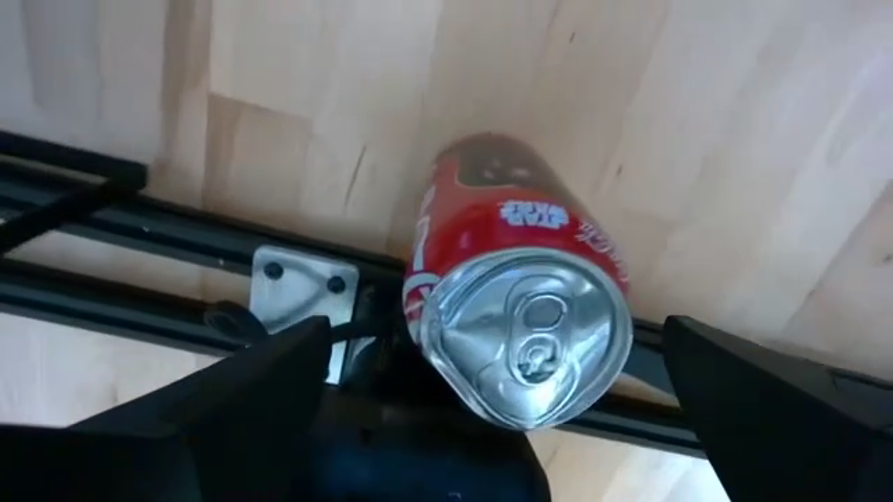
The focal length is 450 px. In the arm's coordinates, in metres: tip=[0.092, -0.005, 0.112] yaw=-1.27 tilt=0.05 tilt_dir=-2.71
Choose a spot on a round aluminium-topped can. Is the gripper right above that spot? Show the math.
Round aluminium-topped can: at (516, 308)
Spot straight below the gripper: (492, 334)
Gap right in the image ≈ 0.004 m
Gap up in the image ≈ 0.009 m
Image right, in the arm's axes = (cos(yaw), sin(yaw)) = (cos(-1.27), sin(-1.27)) = (0.296, -0.955)
Image up, in the arm's axes = (-sin(yaw), cos(yaw)) = (0.955, 0.296)
Move = gap right × image right + gap up × image up = 0.004 × (0.296, -0.955) + 0.009 × (0.955, 0.296) = (0.010, -0.001) m
New position = tip + move = (0.092, -0.005) + (0.010, -0.001) = (0.102, -0.006) m
Length of the move = √(0.010² + (-0.001)²) = 0.010 m
Lined up (within 0.02 m)? 0.010 < 0.02, so yes
